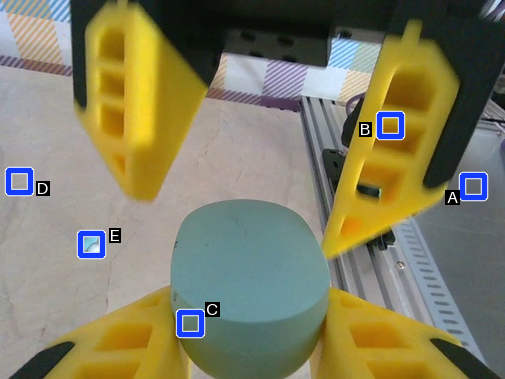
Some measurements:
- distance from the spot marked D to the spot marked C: 17.0 inches
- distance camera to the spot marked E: 13.1 inches
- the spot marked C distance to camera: 2.5 inches
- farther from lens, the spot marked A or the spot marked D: The spot marked A
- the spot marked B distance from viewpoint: 3.1 inches
